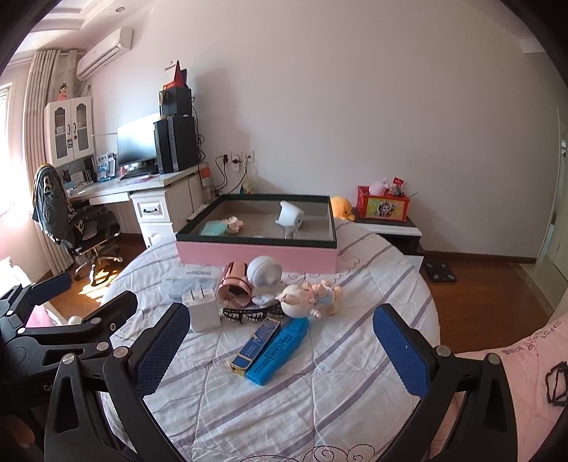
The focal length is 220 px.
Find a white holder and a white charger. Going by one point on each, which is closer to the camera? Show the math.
White holder: at (290, 215), depth ≈ 45.9 cm
White charger: at (200, 302), depth ≈ 23.3 cm
Depths: 23.3 < 45.9
Closer to the camera: white charger
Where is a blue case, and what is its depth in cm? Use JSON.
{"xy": [290, 336], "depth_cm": 23.0}
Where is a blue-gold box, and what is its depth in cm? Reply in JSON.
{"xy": [263, 334], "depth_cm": 23.4}
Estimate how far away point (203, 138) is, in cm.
143.8
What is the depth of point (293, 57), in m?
1.078
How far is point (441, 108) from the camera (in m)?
1.035
